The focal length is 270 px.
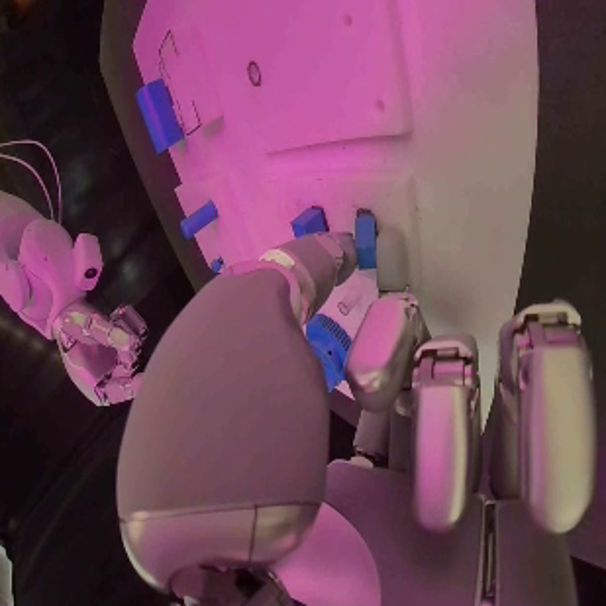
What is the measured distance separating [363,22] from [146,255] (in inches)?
48.96

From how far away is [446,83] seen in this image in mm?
78

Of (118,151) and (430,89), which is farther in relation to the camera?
(118,151)

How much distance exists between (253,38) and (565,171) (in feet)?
0.52

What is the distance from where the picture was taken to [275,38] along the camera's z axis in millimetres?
113

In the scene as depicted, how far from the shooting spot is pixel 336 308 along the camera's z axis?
0.709 ft

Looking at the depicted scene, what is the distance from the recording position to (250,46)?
128 mm

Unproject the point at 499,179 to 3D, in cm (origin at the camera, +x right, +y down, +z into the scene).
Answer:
(7.5, -4.0, 8.2)

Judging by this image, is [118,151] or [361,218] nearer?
[361,218]

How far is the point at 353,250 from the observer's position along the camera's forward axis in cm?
13.5

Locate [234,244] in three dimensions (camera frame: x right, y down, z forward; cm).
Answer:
(-7.5, -5.1, 28.6)

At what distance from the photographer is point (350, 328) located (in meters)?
0.22

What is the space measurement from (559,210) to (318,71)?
0.11 m

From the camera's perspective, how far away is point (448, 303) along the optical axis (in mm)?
131

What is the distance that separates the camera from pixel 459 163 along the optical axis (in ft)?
0.30

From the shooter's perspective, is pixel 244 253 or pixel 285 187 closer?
pixel 285 187

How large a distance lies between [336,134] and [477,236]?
77 mm

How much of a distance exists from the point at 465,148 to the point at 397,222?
0.148ft

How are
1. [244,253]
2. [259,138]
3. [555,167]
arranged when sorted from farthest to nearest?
1. [244,253]
2. [259,138]
3. [555,167]

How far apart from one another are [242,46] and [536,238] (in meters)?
0.18

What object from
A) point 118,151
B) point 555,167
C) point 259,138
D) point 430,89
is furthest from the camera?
point 118,151

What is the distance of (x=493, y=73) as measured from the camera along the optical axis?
0.06 metres

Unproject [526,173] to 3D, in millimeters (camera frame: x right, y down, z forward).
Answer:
(82, -40, 72)
